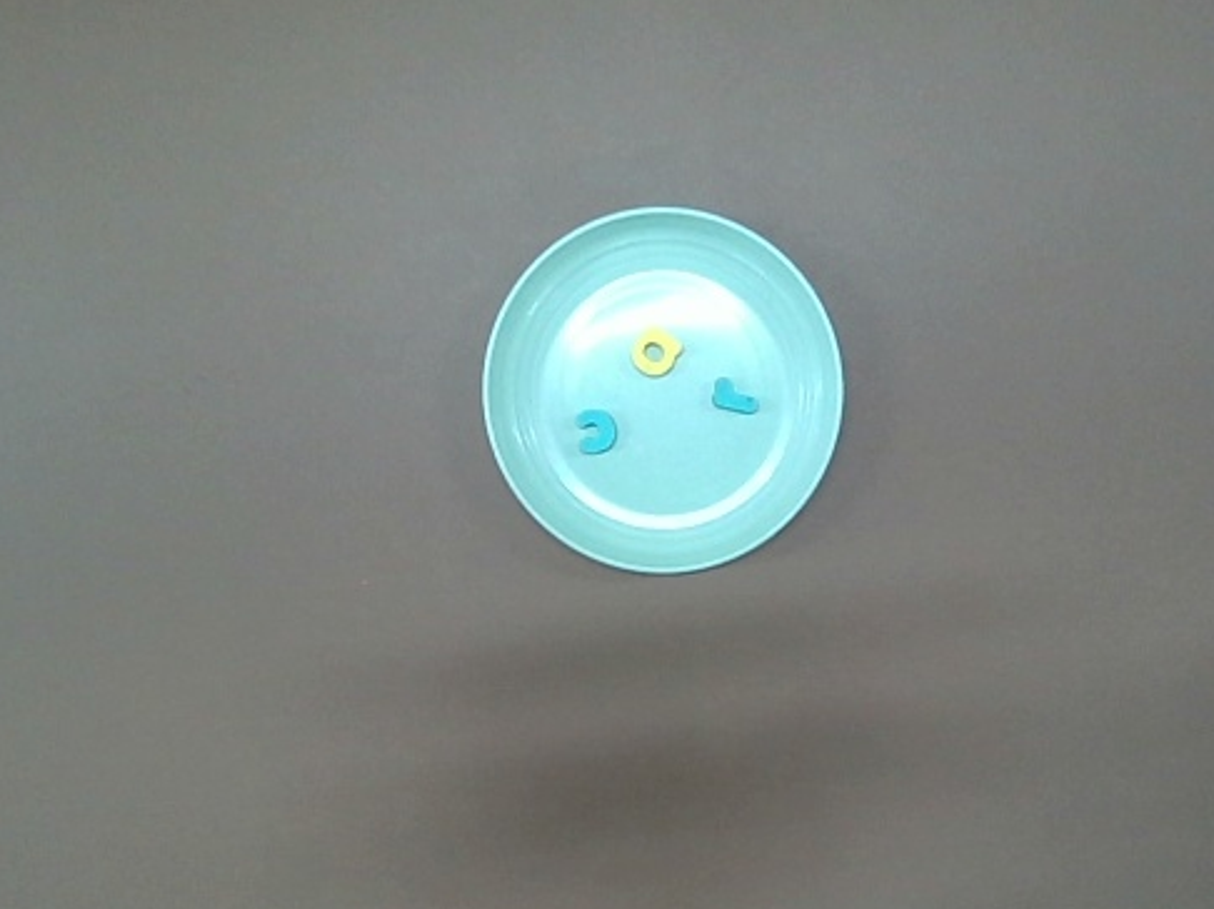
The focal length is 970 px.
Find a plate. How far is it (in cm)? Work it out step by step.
Location: (668, 455)
Edge pixels: (535, 518), (790, 263)
Apparent size = sqrt((790 - 535)^2 + (518 - 263)^2) = 361 px
Actual size ≈ 19.6 cm
Distance = focal length * actual size / apparent size = 970 * 19.6 / 361 = 52.7 cm
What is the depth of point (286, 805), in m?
0.601
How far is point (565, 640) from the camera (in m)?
0.581
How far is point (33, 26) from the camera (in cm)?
51.8
